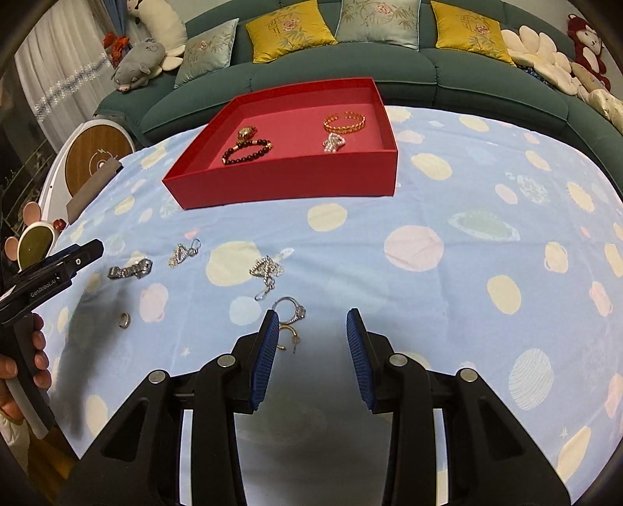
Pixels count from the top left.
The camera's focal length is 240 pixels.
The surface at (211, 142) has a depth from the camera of 30.2 cm.
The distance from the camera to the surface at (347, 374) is 13.3 cm.
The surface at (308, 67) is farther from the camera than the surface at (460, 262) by 53.4 cm.
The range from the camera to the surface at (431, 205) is 19.5 cm.
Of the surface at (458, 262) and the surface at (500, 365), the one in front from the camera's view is the surface at (500, 365).
